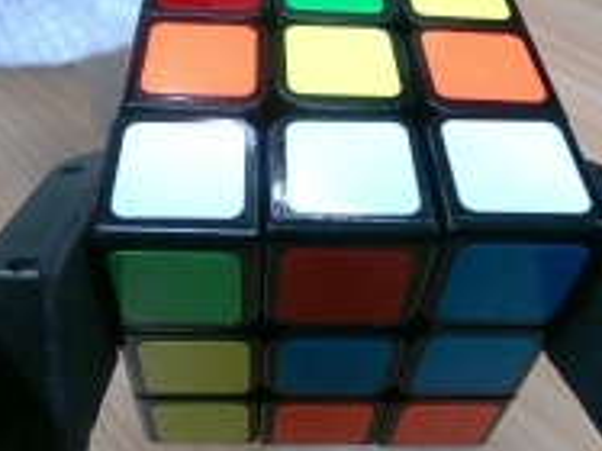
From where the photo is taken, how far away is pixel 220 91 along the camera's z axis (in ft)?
0.274

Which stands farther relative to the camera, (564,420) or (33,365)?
(564,420)

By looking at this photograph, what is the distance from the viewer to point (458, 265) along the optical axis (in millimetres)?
80

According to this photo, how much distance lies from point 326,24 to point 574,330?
0.050m

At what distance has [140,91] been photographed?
0.083 meters

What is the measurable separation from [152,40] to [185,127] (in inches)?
0.59

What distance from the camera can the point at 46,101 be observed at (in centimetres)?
28.3

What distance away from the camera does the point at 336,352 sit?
91 millimetres

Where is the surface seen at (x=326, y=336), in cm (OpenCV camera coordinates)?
(0.3, 1.3, 8.8)

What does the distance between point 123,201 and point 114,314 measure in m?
0.016

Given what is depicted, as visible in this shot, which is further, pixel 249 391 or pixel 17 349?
pixel 249 391

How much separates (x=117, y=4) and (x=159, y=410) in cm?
7.3

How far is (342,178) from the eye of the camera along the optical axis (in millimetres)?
78

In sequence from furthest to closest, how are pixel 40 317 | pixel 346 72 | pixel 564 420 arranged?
pixel 564 420 > pixel 346 72 > pixel 40 317

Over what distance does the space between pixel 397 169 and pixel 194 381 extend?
39 mm

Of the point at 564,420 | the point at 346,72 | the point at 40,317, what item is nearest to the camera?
the point at 40,317

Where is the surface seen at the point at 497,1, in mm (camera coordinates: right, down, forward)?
(28, -32, 99)

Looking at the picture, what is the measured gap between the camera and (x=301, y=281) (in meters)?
0.079

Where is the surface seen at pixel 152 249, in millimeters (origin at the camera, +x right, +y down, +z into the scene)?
(-16, 2, 74)

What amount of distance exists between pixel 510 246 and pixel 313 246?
0.022 meters

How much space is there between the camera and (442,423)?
10.8 cm

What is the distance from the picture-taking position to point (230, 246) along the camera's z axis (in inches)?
2.91
